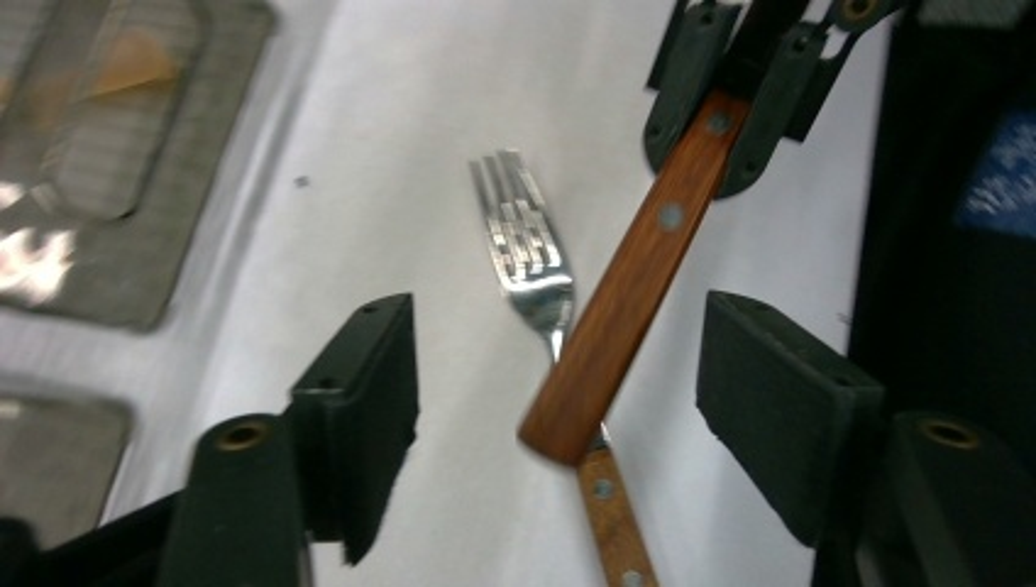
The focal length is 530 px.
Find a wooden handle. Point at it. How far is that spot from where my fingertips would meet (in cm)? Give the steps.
Where the fingertips would meet: at (562, 329), depth ≈ 11.4 cm
Wooden handle: at (585, 380), depth ≈ 11.4 cm
Forward = object depth - fingertip depth = 11.4 - 11.4 = 0.0 cm
Right of the fingertips ≈ 0.5 cm
Down from the fingertips ≈ 1.1 cm
Straight-line distance = sqrt(forward^2 + right^2 + down^2) = sqrt(0.0^2 + 0.5^2 + 1.1^2) = 1.2 cm
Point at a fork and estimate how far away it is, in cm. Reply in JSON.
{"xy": [538, 284], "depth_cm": 18.7}
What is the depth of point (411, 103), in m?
0.212
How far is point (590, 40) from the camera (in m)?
0.209
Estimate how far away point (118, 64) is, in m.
0.232
